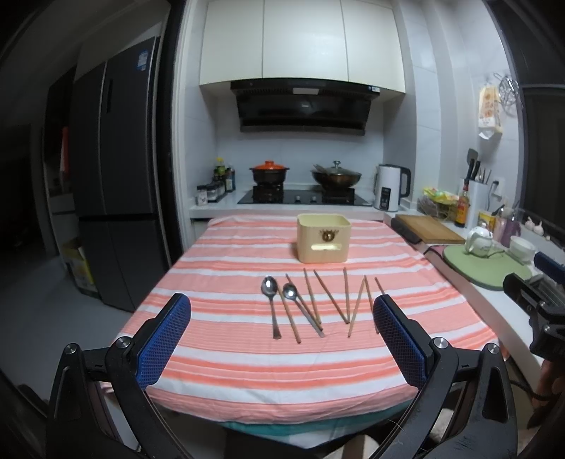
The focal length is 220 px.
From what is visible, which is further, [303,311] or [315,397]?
[303,311]

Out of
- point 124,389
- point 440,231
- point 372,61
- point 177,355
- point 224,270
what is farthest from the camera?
point 372,61

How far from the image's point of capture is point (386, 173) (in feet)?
3.29

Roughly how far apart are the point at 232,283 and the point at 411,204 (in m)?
1.11

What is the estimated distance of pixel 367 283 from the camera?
566mm

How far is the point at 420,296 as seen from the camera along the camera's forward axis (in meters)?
0.48

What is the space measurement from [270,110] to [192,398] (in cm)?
148.0

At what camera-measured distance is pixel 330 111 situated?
4.125ft

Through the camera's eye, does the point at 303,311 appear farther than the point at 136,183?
No

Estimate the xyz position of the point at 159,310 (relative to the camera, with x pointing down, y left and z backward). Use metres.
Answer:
(0.185, 0.293, -0.446)

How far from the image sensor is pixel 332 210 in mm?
1068

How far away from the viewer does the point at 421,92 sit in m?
0.87

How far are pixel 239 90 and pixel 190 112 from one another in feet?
1.06

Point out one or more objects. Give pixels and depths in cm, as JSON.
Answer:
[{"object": "pink-striped tablecloth", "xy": [247, 360], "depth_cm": 33.7}, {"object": "wooden cutting board", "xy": [429, 228], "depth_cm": 74.5}, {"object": "cream utensil box", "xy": [323, 238], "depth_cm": 65.0}]

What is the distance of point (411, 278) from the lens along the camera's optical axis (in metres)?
0.57

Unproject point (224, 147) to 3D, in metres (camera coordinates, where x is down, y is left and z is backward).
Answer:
(-0.651, 0.418, -1.522)

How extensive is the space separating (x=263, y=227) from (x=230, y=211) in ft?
0.71

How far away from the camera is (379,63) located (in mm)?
929
